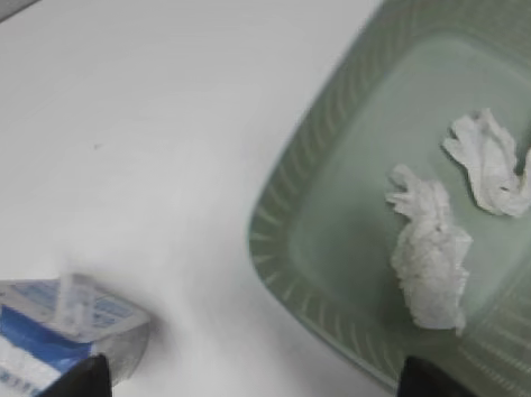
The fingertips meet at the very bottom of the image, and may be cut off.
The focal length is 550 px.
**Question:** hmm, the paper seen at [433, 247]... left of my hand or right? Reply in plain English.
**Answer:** For alignment with the paper seen at [433, 247], the direction of travel is right.

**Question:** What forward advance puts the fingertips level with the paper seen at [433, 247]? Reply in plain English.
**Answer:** The forward offset of the paper seen at [433, 247] from the gripper's fingertips along the tool axis is 19.4 centimeters.

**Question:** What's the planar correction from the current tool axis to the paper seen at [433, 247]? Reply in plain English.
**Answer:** To line the gripper up with the paper seen at [433, 247] in its own frame, it should move 10.6 centimeters right and 3.8 centimeters down.

